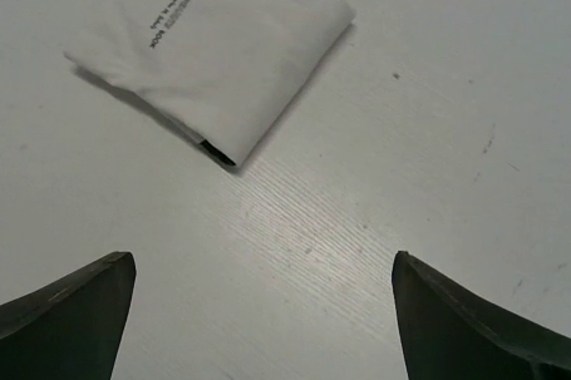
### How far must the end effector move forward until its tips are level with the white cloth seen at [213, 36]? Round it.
around 34 centimetres

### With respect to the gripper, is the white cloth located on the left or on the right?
left

